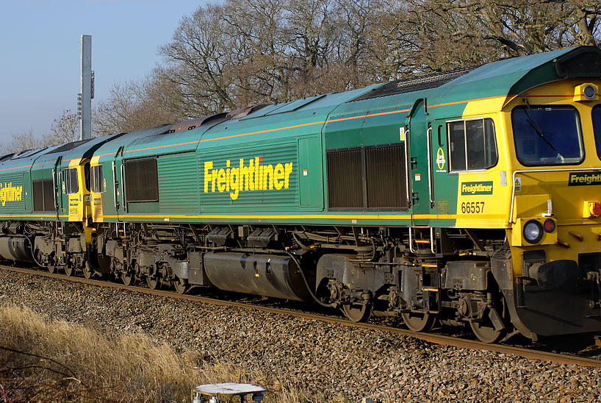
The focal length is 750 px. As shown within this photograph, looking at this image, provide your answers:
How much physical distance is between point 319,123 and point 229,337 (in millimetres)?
3816

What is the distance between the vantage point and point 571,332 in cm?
933

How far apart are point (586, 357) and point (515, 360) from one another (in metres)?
1.11

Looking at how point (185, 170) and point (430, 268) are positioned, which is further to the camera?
point (185, 170)

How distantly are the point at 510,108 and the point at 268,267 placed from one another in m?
5.94

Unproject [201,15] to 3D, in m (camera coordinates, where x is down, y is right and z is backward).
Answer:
(-11.00, -5.86, -44.02)

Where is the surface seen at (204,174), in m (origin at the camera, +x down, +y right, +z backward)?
(-0.56, -1.99, -15.48)

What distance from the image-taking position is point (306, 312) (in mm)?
13941

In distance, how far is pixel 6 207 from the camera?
25.7 metres

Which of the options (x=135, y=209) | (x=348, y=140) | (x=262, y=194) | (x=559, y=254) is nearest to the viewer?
(x=559, y=254)

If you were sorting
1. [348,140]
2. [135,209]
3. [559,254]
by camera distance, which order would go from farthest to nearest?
[135,209] > [348,140] > [559,254]

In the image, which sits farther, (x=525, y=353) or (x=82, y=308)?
(x=82, y=308)

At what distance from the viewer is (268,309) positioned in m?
14.0

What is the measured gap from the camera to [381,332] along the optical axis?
37.0 ft

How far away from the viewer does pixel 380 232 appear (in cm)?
1127

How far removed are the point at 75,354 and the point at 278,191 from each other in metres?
4.89

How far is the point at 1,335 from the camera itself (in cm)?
1021

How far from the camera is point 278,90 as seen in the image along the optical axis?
4072 centimetres

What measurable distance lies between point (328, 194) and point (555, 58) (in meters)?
4.28

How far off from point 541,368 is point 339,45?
33895 mm

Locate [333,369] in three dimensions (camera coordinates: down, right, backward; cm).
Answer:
(221, 44, -986)

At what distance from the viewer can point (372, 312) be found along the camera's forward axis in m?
12.2

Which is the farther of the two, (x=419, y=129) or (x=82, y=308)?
(x=82, y=308)
